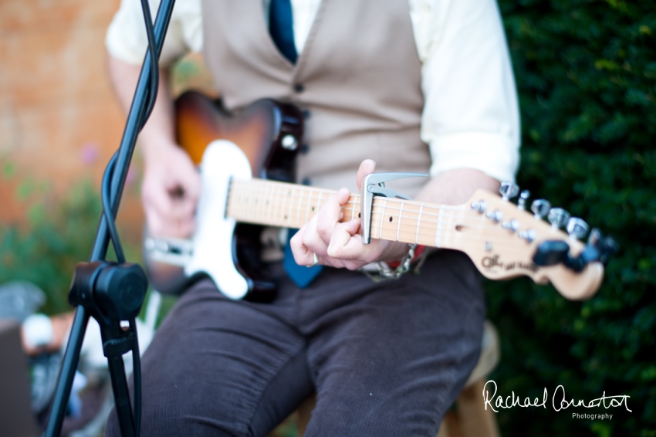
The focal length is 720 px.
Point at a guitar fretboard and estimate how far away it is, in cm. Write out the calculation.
Pixel: (382, 221)
Endpoints: (229, 198), (484, 225)
Apparent size = sqrt((484 - 229)**2 + (225 - 198)**2) = 256 px
True size ~ 27.5 cm
Distance from the camera = focal length * true size / apparent size = 720 * 27.5 / 256 = 77.3 cm
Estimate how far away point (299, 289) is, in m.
0.980
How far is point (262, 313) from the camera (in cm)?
96.8
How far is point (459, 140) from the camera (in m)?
0.929
